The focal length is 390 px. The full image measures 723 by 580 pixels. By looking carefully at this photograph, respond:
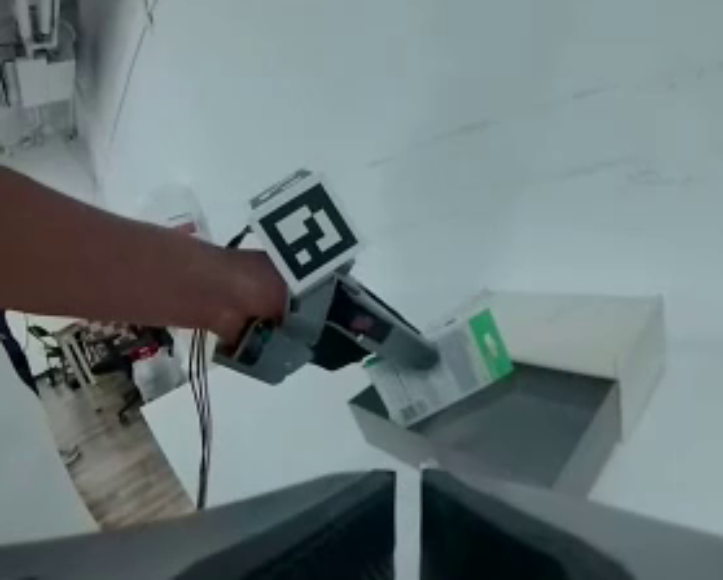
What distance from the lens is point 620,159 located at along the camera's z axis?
449mm

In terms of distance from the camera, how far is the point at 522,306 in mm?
442

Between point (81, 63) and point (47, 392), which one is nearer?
point (81, 63)

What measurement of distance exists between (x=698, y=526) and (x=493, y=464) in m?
0.147

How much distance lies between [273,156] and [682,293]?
1.027 metres

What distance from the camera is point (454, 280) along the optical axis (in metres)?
0.762

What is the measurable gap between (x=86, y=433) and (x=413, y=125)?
10.076 ft

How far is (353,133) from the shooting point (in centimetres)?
81.3

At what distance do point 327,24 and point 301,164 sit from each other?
35.5cm

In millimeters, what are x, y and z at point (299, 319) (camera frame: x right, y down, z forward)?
(-44, 21, 275)

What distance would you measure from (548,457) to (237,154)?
128.0 centimetres

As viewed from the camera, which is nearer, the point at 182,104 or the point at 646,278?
the point at 646,278

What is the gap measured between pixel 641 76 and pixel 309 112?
717 mm

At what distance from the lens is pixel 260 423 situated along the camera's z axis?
51.5 cm

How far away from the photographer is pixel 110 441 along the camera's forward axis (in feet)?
7.468

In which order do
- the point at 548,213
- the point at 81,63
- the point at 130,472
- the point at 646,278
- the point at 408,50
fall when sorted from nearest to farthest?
1. the point at 646,278
2. the point at 548,213
3. the point at 408,50
4. the point at 130,472
5. the point at 81,63

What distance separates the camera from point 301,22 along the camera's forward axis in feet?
2.628

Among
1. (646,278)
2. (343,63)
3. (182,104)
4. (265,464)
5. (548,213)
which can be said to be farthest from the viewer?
(182,104)

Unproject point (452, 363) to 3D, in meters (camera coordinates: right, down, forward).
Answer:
(0.079, 0.066, 0.337)

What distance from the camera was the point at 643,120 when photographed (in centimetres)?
40.6

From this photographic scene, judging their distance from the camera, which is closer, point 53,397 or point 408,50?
point 408,50

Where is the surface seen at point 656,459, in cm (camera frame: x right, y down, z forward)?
(22.7, 13.6, 24.4)

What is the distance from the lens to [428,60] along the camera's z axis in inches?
24.07
